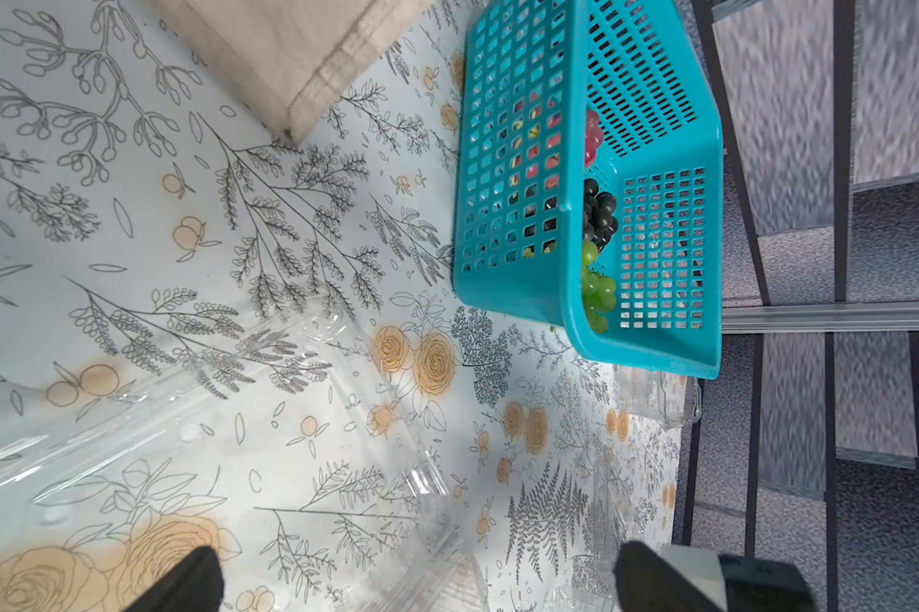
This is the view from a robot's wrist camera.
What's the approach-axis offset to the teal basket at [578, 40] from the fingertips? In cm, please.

approximately 18.6 centimetres

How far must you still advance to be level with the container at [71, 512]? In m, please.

approximately 0.039 metres

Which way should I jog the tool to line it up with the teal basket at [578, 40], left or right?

right

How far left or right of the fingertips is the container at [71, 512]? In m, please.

left by 0.120 metres

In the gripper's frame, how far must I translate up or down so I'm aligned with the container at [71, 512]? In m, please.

down by 0.030 metres

